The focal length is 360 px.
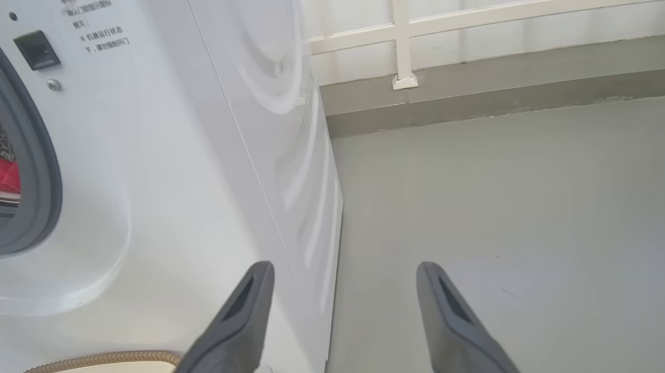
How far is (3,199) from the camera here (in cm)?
39.3

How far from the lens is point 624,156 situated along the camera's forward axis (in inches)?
27.19

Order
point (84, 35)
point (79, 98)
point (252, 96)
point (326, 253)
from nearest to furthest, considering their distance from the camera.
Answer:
point (84, 35), point (79, 98), point (252, 96), point (326, 253)

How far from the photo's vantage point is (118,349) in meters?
0.401

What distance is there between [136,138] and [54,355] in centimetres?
37.9

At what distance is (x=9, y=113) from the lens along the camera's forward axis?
24.5 cm

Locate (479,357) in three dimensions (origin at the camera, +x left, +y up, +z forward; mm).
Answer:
(-28, -33, 66)

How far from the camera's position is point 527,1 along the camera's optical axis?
2.827 ft

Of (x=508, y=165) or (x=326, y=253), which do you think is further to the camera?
(x=508, y=165)

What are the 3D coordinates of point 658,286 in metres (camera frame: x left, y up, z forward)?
(-0.436, -0.133, 0.458)

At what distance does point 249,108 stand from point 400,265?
15.34 inches

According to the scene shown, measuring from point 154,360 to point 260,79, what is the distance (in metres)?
0.324

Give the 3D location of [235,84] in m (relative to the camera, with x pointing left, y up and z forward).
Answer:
(0.074, 0.077, 0.280)

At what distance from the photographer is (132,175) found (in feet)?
0.815

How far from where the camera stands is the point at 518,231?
0.593m

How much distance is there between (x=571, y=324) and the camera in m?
0.444

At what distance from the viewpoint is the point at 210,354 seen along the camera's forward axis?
6.7 cm

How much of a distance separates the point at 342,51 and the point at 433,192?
0.475 m

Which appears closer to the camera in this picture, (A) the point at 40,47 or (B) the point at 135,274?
(A) the point at 40,47

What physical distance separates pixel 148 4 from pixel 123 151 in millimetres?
95

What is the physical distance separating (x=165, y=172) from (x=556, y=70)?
3.170 ft

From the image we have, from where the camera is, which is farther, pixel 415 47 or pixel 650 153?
pixel 415 47

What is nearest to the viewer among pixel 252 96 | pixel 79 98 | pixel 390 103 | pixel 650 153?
pixel 79 98
